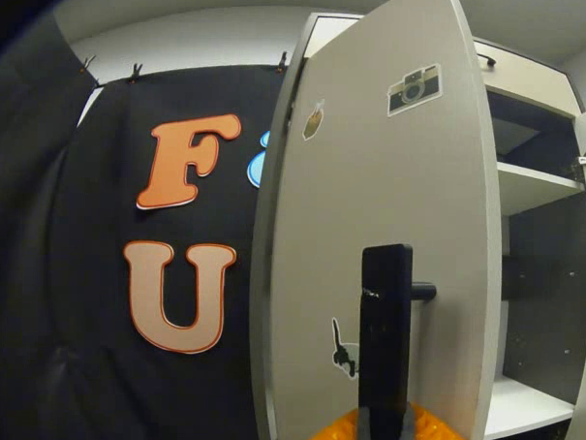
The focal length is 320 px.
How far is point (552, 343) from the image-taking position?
175 millimetres

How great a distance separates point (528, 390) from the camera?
182mm

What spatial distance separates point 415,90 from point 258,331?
17.1cm

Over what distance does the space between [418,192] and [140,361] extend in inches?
16.23

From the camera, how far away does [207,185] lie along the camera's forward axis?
40.2 cm

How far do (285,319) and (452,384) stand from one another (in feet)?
0.35

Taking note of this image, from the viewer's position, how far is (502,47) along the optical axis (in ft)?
0.66

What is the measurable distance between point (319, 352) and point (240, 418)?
0.948 ft

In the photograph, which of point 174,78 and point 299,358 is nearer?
point 299,358

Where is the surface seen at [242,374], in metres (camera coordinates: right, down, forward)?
(-0.076, 0.215, 0.346)

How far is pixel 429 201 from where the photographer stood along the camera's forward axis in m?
0.11

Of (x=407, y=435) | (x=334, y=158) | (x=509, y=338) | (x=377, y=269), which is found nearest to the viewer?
(x=407, y=435)

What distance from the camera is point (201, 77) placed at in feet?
1.50

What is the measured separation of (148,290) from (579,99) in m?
0.54

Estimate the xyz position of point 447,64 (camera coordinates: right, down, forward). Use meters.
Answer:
(0.065, -0.088, 0.117)

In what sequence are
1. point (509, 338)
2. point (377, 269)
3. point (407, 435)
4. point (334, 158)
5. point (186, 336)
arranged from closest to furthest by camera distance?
1. point (407, 435)
2. point (377, 269)
3. point (334, 158)
4. point (509, 338)
5. point (186, 336)

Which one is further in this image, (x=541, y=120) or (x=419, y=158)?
(x=541, y=120)

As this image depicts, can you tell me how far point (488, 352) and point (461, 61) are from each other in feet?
0.46

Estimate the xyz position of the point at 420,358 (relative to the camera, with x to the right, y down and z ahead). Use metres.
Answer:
(0.048, 0.061, 0.102)

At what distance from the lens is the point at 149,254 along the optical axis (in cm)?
37.3

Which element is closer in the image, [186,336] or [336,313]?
[336,313]

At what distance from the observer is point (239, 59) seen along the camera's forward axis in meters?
0.49

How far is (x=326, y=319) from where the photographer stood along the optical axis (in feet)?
0.49
